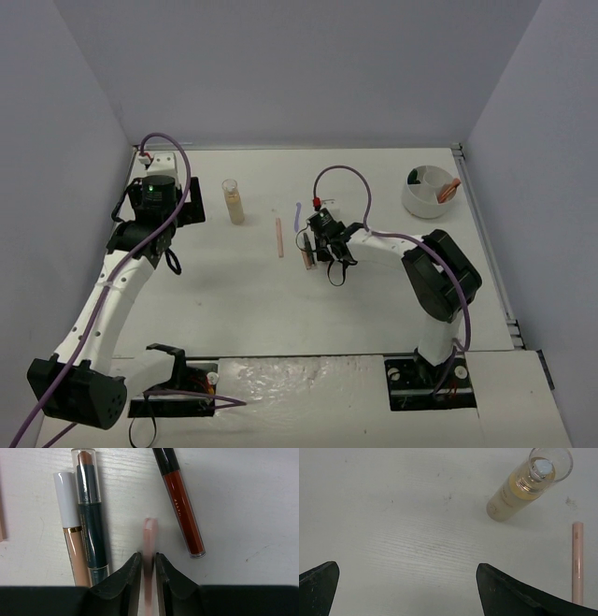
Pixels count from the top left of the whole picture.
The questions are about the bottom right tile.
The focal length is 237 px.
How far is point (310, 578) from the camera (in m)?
0.113
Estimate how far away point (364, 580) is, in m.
0.374
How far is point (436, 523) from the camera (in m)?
0.382
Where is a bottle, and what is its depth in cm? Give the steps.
Pixel: (521, 489)
Opposite edges: (514, 469), (540, 494)
Apparent span = sqrt((540 - 514)^2 + (494 - 469)^2) = 36 px
Actual span: about 3.9 cm
Depth = focal length * actual span / apparent span = 237 * 3.9 / 36 = 25.7 cm
